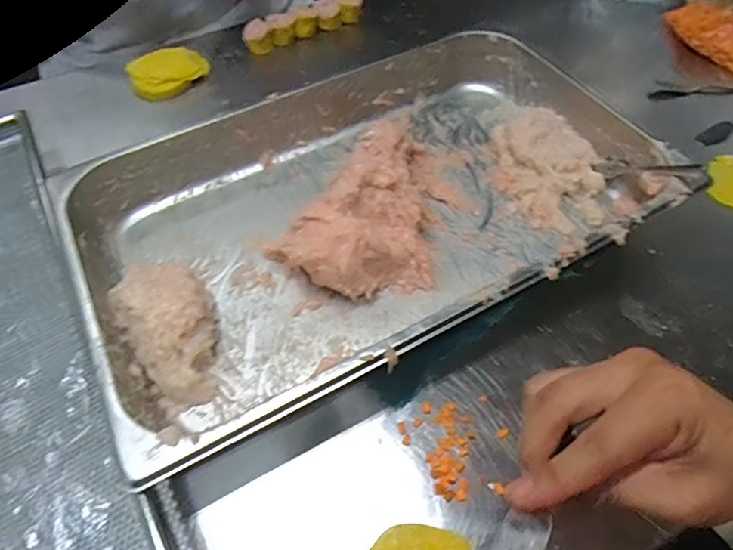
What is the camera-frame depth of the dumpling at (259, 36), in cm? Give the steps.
Edges: (257, 18), (257, 55)
Physical size across the view ~ 5.1 cm
Size in pixels = 55 - 18 = 37 px
Focal length ~ 510 px
Depth = focal length * physical size / size in pixels = 510 * 5.1 / 37 = 70.3 cm
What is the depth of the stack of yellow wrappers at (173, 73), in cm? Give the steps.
Edges: (132, 89), (208, 60)
Physical size across the view ~ 10.6 cm
Size in pixels = sqrt((208 - 132)**2 + (89 - 60)**2) = 81 px
Depth = focal length * physical size / size in pixels = 510 * 10.6 / 81 = 66.7 cm
